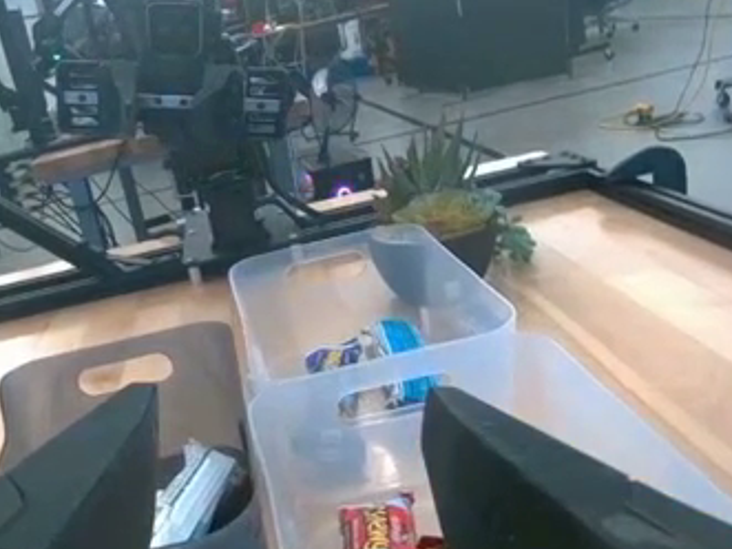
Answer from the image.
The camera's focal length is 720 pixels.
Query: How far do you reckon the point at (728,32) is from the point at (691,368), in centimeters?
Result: Around 455.0 centimeters.
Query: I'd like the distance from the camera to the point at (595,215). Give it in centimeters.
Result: The camera is 73.6 centimeters from the point at (595,215).
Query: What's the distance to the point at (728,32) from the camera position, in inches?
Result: Estimated at 174.1 inches.
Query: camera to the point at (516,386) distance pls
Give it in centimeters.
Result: Roughly 36.8 centimeters.
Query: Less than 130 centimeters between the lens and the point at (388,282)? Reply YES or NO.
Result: YES
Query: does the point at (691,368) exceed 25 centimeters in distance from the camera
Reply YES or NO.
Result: YES
